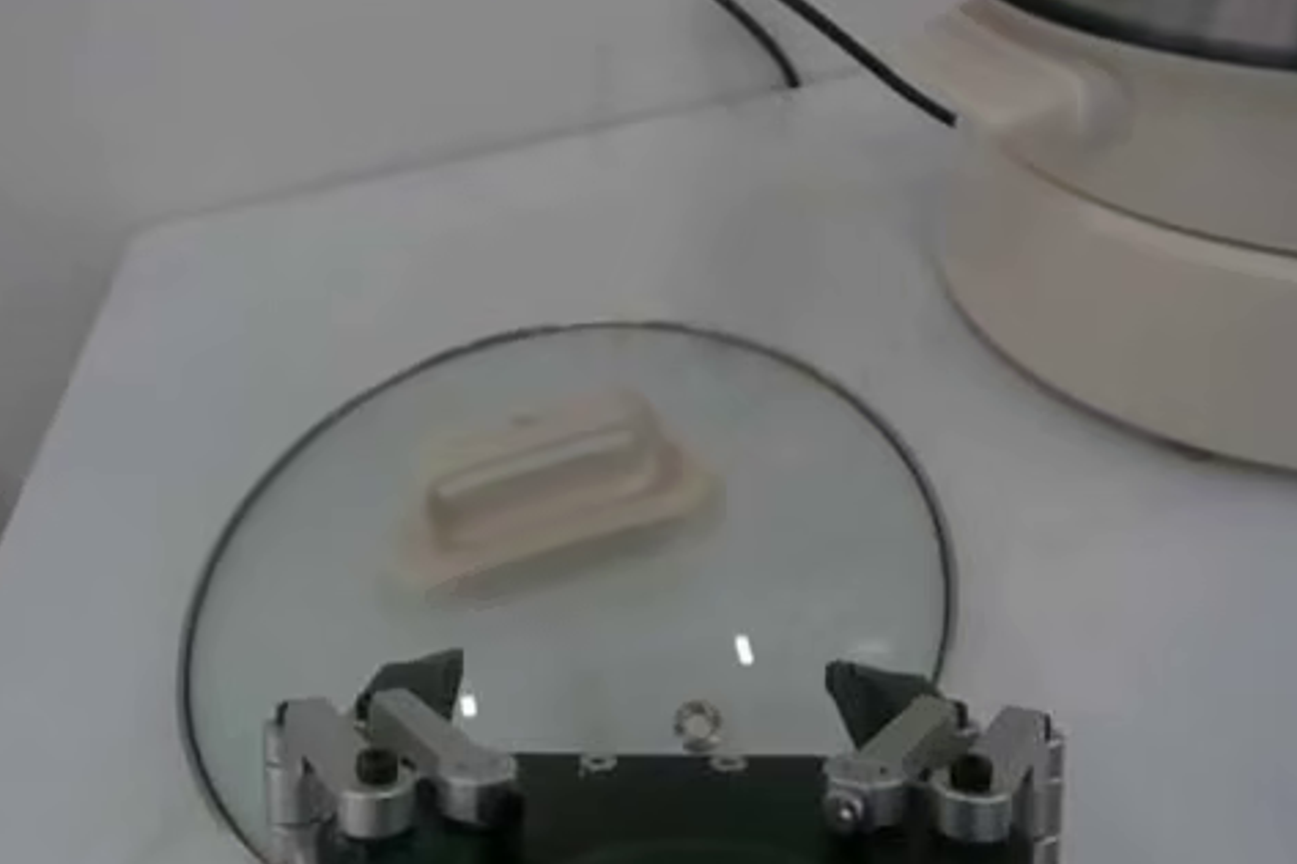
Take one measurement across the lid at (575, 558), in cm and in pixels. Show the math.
Actual span ≈ 28.6 cm
Endpoints: (189, 621), (931, 501)
Span in the image = √((931 − 189)² + (621 − 501)²) = 752 px
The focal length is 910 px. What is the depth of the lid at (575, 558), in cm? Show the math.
Depth = focal length × actual span ÷ span in the image = 910 × 28.6 ÷ 752 = 34.6 cm
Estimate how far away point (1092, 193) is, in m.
0.309
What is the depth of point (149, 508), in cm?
40.3
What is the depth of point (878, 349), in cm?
40.7
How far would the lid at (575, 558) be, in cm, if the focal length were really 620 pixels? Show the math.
Depth = focal length × actual span ÷ span in the image = 620 × 28.6 ÷ 752 = 23.6 cm
